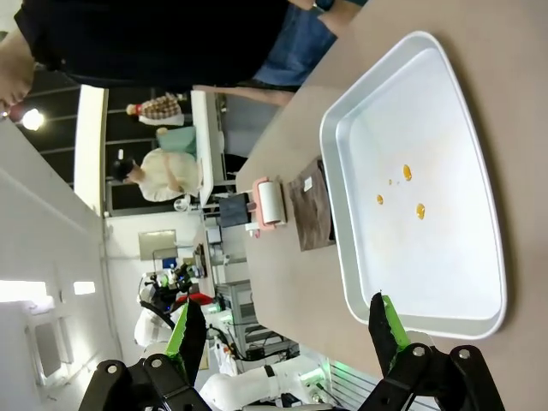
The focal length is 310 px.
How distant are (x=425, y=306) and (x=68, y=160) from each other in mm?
6351

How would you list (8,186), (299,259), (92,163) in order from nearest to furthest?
(299,259) < (8,186) < (92,163)

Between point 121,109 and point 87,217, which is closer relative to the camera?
point 87,217

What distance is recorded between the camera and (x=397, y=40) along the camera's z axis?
1.175 feet

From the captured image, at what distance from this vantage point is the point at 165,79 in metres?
0.633

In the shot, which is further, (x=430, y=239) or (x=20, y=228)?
(x=20, y=228)

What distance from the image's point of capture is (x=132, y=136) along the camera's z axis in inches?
226.52

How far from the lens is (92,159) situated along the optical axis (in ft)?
17.373

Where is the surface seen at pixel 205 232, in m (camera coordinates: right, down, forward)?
(-0.548, 0.169, 2.443)

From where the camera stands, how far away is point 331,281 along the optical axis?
1.976 ft

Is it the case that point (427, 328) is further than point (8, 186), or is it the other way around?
point (8, 186)

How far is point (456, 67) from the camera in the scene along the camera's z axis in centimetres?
27.9

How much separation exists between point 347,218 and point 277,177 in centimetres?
34.8

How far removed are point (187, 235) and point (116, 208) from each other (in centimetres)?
150.2

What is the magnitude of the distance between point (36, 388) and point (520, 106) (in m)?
3.147

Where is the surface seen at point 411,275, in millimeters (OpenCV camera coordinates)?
(186, 87, 390)

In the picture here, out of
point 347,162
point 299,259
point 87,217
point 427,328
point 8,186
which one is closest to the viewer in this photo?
point 427,328

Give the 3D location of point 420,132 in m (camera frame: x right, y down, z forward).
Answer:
(0.182, -0.098, 0.351)

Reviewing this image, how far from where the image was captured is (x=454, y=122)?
298 millimetres

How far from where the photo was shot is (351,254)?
506mm

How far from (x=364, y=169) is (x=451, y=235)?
0.187 metres

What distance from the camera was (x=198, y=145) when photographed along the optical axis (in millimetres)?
2140

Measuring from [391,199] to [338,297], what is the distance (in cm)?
24.8
